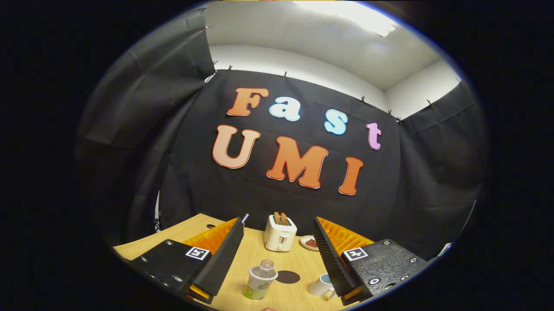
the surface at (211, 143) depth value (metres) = 0.852
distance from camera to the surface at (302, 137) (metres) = 0.915
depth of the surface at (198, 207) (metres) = 0.779
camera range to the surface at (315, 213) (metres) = 0.816
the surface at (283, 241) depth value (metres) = 0.504
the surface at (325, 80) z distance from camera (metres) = 1.888
